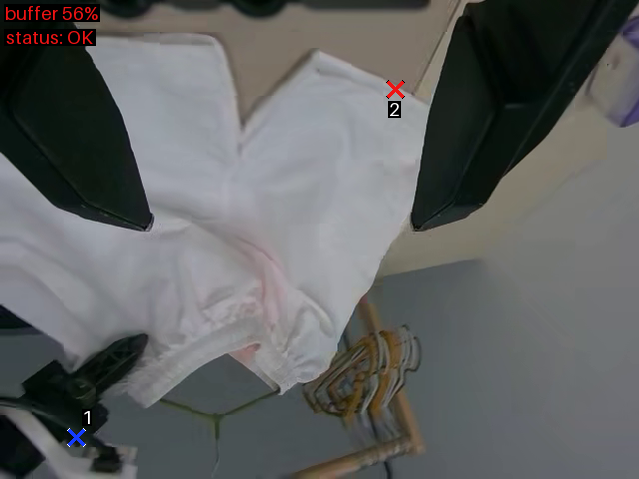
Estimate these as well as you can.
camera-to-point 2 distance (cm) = 35
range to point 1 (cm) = 29
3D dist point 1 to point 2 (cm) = 38
